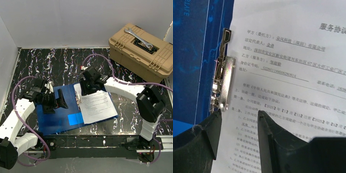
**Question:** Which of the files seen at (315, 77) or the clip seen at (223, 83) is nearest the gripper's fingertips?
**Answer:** That would be the clip.

